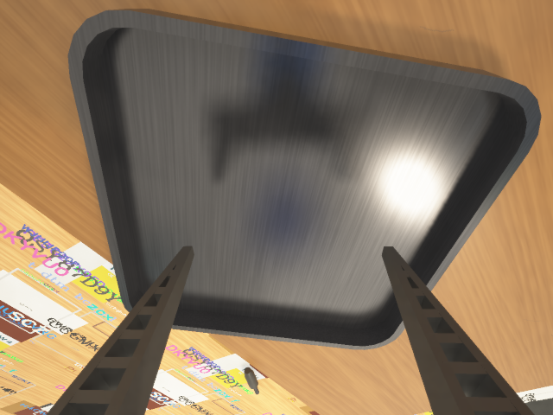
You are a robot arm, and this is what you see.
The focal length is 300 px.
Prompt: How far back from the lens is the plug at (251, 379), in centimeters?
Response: Roughly 26.8 centimeters

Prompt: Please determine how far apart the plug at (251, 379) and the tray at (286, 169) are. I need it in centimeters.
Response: Roughly 21.2 centimeters

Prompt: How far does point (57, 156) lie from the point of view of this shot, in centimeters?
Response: Roughly 15.3 centimeters

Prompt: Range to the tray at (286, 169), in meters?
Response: Roughly 0.150 meters

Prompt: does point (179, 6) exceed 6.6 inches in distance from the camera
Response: No

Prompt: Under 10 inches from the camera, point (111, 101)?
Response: Yes

